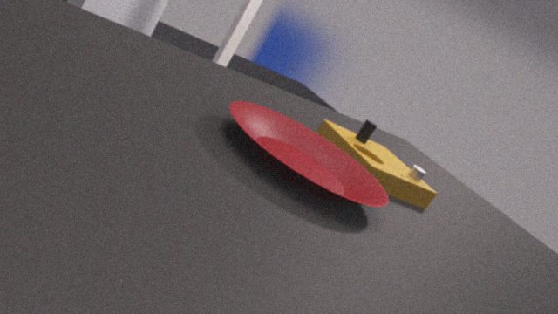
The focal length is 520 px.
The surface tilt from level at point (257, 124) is 26 deg.
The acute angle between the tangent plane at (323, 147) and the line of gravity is 61 deg.
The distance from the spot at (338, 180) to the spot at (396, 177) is 11.3 centimetres.
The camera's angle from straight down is 74 deg.
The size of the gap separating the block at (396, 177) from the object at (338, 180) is 1.9 centimetres.
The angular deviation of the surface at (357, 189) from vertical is 65 deg.
